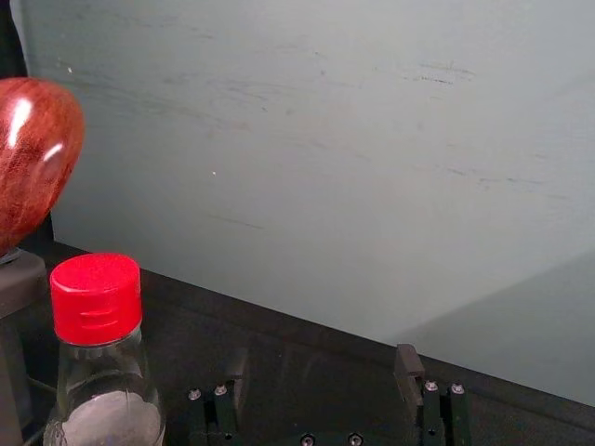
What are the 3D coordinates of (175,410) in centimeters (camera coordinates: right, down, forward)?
(-9.8, 15.0, 29.2)

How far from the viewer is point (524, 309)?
2.109ft

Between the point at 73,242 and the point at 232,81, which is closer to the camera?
the point at 232,81

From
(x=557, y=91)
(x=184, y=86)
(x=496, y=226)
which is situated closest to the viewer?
(x=557, y=91)

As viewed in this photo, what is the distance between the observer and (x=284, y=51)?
1.953ft

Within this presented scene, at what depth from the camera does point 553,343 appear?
652 millimetres

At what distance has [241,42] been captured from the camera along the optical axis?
0.61m

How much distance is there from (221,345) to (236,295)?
0.46 m

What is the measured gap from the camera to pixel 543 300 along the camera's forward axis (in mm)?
628

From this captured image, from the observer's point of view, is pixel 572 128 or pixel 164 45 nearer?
pixel 572 128

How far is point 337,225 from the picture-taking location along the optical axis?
0.68 m

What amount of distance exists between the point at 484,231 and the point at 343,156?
0.27 meters

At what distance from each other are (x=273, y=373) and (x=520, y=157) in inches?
19.25

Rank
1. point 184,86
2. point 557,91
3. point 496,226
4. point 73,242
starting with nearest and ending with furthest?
point 557,91
point 496,226
point 184,86
point 73,242

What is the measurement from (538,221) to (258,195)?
1.575 feet

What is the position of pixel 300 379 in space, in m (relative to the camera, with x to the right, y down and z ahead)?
(0.004, 0.142, 0.332)

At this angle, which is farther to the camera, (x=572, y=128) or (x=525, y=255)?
(x=525, y=255)

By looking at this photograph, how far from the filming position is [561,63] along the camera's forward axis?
19.68 inches

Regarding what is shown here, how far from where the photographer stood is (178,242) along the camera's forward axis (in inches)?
31.54

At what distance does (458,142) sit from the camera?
22.57 inches

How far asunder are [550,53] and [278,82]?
39.8 cm

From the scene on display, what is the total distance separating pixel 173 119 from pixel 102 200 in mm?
273

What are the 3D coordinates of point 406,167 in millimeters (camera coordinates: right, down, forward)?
(183, -94, 610)
